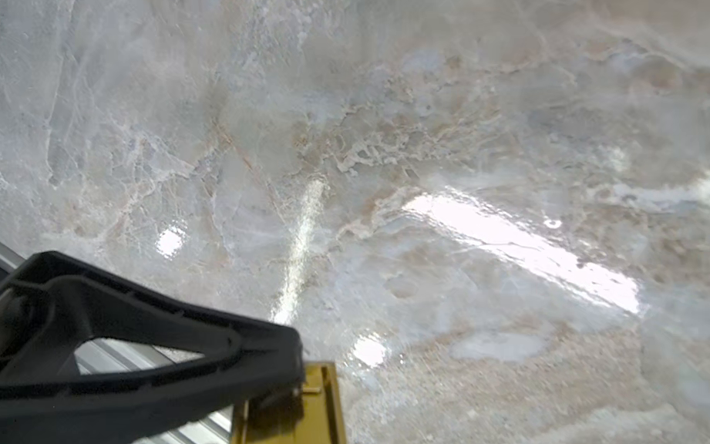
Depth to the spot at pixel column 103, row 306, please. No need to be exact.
Approx. 130mm
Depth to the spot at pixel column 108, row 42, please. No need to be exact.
Approx. 239mm
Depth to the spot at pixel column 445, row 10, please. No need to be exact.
Approx. 179mm
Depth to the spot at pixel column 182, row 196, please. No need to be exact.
Approx. 260mm
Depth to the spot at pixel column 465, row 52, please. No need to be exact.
Approx. 182mm
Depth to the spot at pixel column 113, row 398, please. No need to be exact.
Approx. 99mm
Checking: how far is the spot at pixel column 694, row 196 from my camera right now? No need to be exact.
Approx. 176mm
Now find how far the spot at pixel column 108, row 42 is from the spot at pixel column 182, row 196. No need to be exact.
Approx. 80mm
